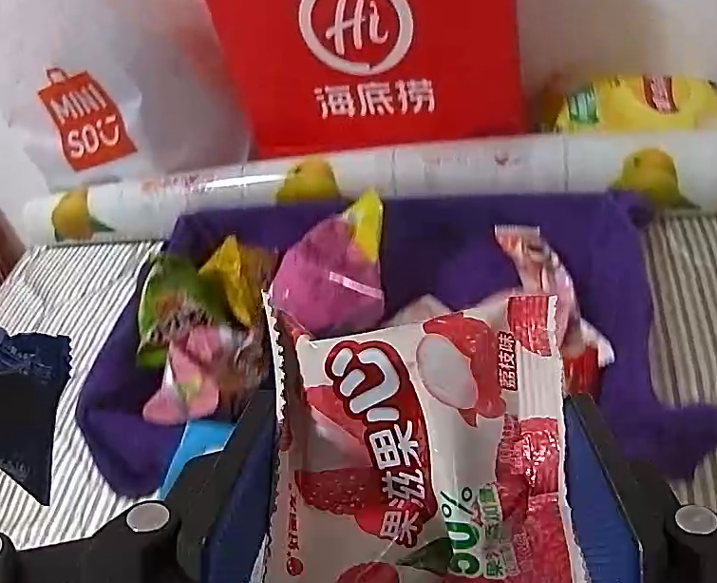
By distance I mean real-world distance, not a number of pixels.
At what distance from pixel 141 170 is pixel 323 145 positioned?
16.5cm

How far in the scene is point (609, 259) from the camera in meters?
0.344

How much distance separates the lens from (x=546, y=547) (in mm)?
100

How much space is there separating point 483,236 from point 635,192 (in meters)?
0.113

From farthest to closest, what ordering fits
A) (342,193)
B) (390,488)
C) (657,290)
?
1. (342,193)
2. (657,290)
3. (390,488)

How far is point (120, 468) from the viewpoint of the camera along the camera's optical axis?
326mm

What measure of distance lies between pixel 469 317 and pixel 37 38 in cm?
46.5

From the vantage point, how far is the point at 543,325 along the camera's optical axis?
0.116 m

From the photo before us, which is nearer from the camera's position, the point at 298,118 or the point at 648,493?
the point at 648,493

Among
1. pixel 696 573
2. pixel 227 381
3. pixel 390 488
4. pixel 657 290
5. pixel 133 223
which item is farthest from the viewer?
pixel 133 223

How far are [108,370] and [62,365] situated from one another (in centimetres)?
21.3

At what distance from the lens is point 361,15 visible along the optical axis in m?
0.381

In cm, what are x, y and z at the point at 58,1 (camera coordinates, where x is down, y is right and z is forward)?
(-21.8, -24.1, 37.2)

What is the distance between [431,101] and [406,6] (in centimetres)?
7.8

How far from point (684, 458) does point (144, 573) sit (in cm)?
25.0

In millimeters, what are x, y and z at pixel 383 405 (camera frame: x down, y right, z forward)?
(22, 5, 111)

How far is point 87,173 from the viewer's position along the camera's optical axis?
1.648 ft

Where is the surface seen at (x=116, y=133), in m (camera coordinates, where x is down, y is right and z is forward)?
(-0.133, -0.214, 0.467)

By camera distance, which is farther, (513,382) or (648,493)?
(513,382)

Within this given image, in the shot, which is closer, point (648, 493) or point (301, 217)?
point (648, 493)

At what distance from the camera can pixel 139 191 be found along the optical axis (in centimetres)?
48.0

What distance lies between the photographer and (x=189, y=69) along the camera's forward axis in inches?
17.92

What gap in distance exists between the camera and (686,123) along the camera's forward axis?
1.341 feet
